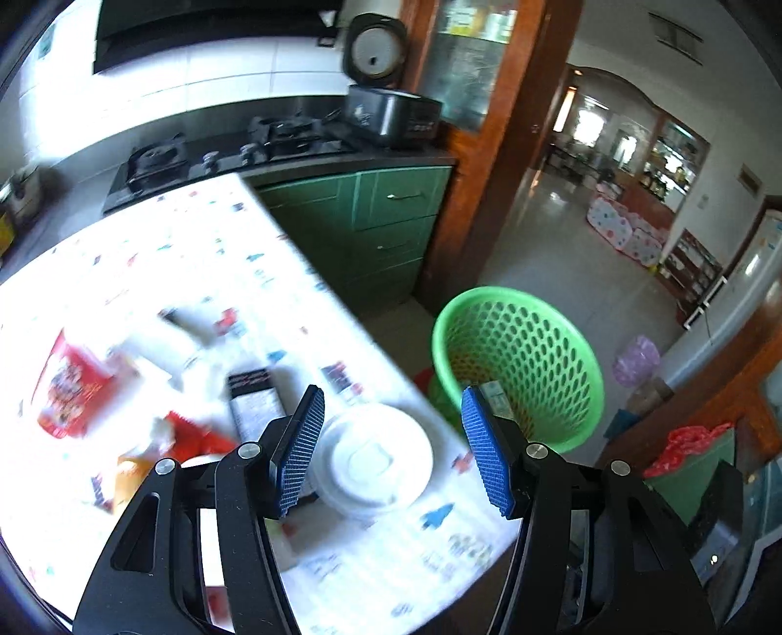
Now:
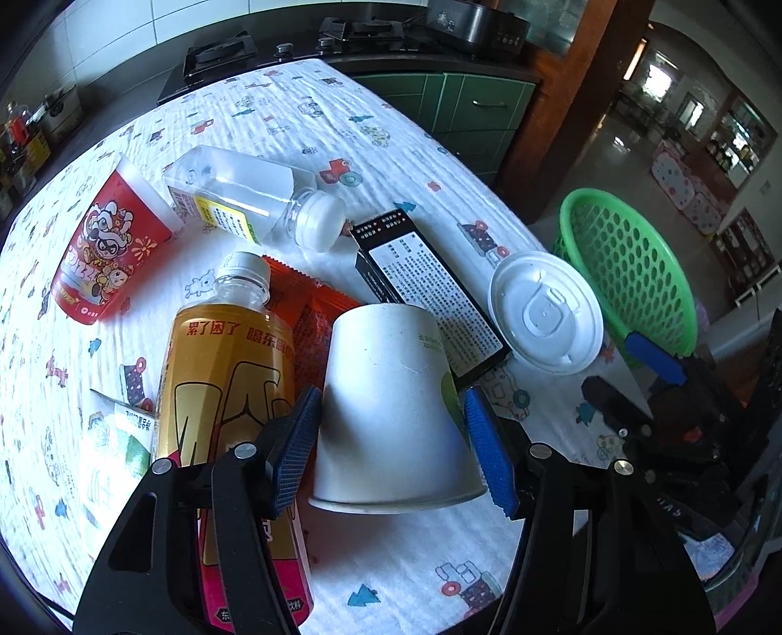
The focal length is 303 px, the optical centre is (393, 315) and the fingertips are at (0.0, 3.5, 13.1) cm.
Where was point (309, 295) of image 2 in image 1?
[200, 440]
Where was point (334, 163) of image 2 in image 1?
[226, 313]
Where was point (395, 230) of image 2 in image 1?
[257, 386]
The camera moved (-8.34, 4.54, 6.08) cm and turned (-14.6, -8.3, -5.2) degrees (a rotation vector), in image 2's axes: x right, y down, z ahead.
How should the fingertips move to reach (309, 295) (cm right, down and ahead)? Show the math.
Match in image 1: (200, 440)
Lens distortion: too large to triangulate
Depth by eye ≈ 17.5 cm
Right of the camera ≈ -5.0 cm
Down from the camera ≈ -1.2 cm
From the fingertips = (right, down, depth) − fingertips = (-5.0, -1.2, 17.5) − (0.0, 3.5, 13.1) = (-5.0, -4.7, 4.4) cm
Between the fingers? no
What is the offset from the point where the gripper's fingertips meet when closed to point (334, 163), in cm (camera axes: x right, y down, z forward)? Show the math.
Match in image 1: (226, 313)
Lens distortion: too large to triangulate
Depth by eye ≈ 25.3 cm
Right of the camera ≈ -5.5 cm
Down from the camera ≈ -14.1 cm
From the fingertips = (right, down, depth) − fingertips = (-5.5, -14.1, 25.3) − (0.0, 3.5, 13.1) = (-5.5, -17.6, 12.2) cm
Between the fingers? no
